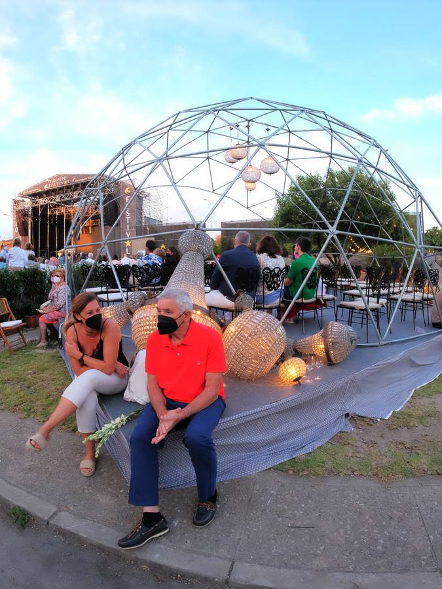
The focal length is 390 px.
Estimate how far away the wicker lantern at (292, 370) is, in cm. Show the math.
Opposite edges: (278, 370), (306, 370)
Actual size: about 29.5 cm
Apparent size = 306 - 278 = 28 px
Distance from the camera = focal length * actual size / apparent size = 390 * 29.5 / 28 = 410.9 cm
